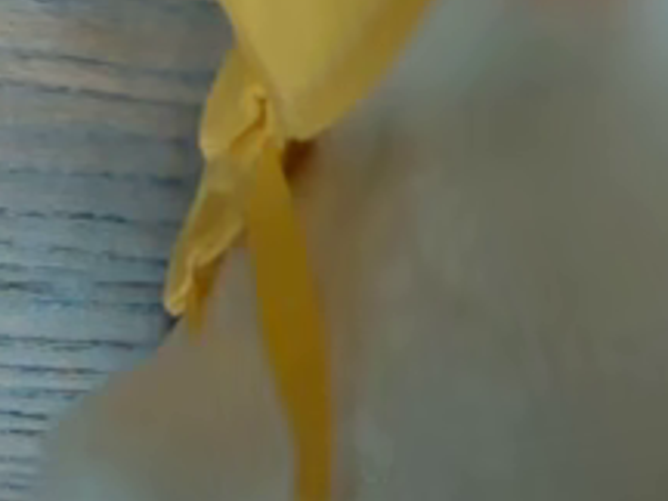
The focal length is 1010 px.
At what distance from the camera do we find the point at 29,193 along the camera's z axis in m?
0.138

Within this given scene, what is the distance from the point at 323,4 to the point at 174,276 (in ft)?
0.219

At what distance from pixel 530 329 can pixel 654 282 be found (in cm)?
1.0

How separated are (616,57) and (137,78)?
0.229 ft

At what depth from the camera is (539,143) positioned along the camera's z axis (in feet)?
0.264

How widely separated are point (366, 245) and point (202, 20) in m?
0.055

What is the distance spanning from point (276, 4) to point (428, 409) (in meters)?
0.034

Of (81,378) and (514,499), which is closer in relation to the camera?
(514,499)

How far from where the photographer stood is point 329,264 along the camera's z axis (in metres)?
0.086

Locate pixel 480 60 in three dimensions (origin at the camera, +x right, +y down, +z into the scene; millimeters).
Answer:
(12, -15, 80)

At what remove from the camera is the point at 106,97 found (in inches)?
5.15

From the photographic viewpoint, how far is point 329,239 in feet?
0.282

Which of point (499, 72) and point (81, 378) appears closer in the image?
point (499, 72)

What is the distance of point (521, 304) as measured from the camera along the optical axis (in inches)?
3.18

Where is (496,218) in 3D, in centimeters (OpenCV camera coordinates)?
(1.3, -0.3, 8.1)

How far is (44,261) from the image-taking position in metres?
0.143

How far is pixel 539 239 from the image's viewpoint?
0.265ft

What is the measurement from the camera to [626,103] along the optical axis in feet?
0.263

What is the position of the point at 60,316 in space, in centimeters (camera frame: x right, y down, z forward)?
(-4.0, 1.0, 14.7)
